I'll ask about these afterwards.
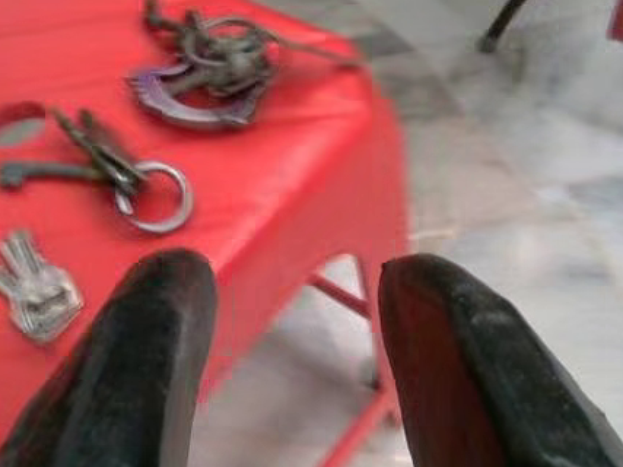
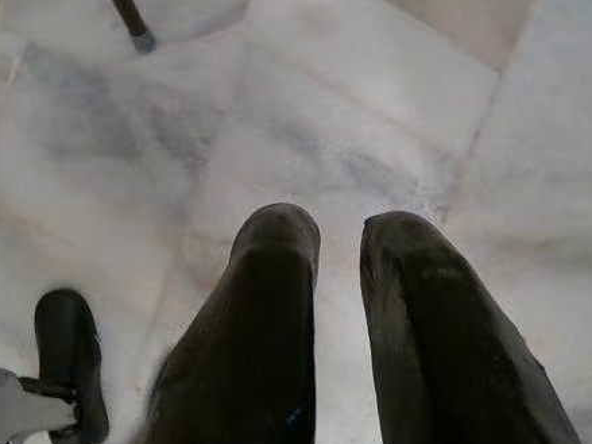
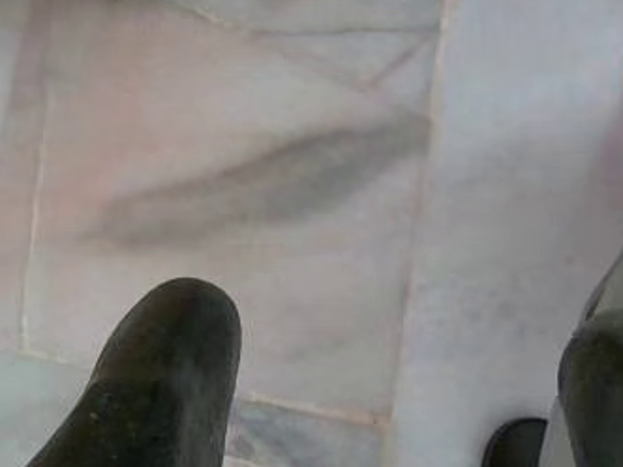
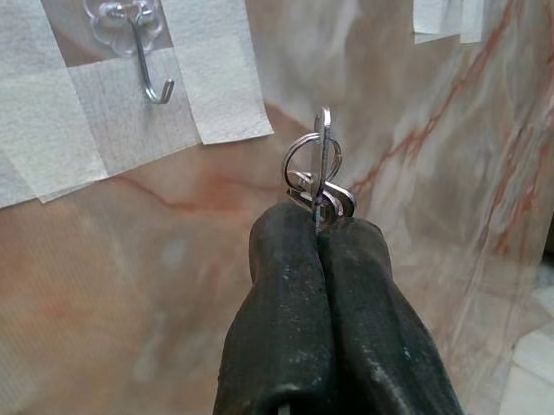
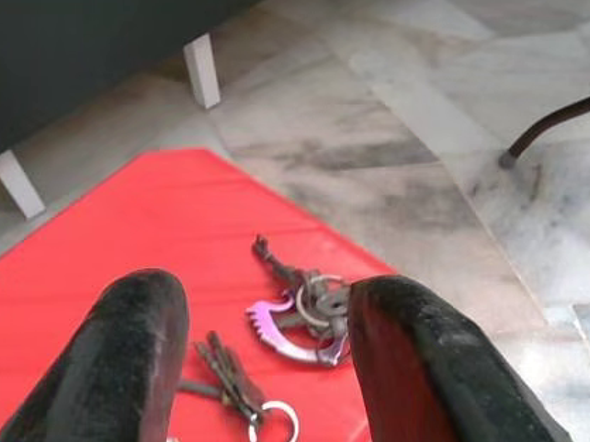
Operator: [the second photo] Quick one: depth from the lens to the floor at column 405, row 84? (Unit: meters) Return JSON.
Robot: {"value_m": 0.625}
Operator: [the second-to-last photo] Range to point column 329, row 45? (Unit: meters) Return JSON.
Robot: {"value_m": 0.181}
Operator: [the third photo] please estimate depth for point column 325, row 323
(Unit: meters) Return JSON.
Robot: {"value_m": 0.548}
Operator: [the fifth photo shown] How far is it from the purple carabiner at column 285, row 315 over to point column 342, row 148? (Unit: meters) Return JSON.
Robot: {"value_m": 0.731}
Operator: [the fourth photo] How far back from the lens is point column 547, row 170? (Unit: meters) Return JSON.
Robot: {"value_m": 0.545}
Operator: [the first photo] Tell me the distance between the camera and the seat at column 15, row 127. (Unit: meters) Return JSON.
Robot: {"value_m": 0.262}
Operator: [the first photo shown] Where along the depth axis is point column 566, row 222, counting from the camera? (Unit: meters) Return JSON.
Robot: {"value_m": 0.752}
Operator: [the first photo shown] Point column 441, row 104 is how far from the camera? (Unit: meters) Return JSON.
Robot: {"value_m": 0.858}
